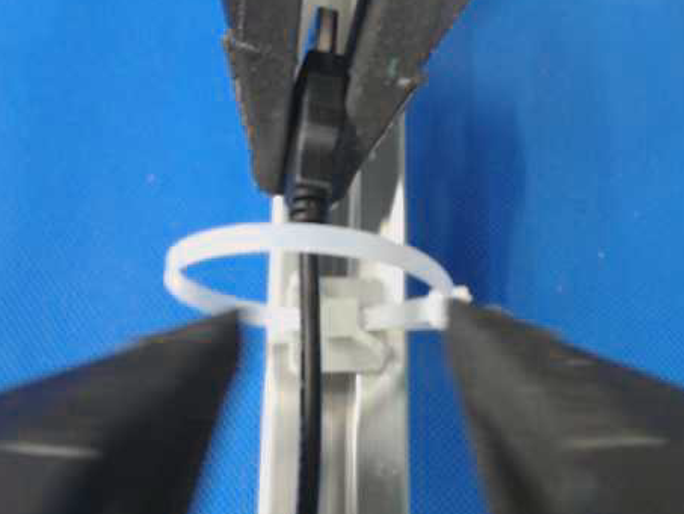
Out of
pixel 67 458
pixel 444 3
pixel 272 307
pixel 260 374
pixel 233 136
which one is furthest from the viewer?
pixel 233 136

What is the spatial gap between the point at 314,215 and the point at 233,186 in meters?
0.09

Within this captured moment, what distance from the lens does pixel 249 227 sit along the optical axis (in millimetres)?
150

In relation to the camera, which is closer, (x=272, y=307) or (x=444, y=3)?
(x=444, y=3)

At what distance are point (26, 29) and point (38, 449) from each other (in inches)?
7.59

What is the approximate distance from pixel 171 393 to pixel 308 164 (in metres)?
0.05

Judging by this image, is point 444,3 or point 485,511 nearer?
point 444,3

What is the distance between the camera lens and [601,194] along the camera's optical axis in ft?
0.82

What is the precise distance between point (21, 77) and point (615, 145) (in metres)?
0.15

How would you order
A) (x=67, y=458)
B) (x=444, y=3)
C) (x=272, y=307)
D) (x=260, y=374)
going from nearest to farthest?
(x=67, y=458) < (x=444, y=3) < (x=272, y=307) < (x=260, y=374)

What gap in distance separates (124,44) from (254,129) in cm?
11.3

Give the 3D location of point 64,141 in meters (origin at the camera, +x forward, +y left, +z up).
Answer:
(0.249, 0.070, 0.029)

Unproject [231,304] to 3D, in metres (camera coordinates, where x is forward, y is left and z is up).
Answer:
(0.190, 0.021, -0.009)

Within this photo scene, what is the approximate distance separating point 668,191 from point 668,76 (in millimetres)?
36

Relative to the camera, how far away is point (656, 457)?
0.301ft

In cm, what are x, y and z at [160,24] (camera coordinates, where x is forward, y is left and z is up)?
(26.5, 4.9, 6.2)

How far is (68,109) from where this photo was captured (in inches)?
9.95

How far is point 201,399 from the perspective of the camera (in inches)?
5.41

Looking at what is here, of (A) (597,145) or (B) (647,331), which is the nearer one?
(B) (647,331)

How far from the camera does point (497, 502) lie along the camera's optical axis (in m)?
0.14

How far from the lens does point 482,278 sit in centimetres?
23.7

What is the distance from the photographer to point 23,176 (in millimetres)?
244

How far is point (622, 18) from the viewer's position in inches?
10.76
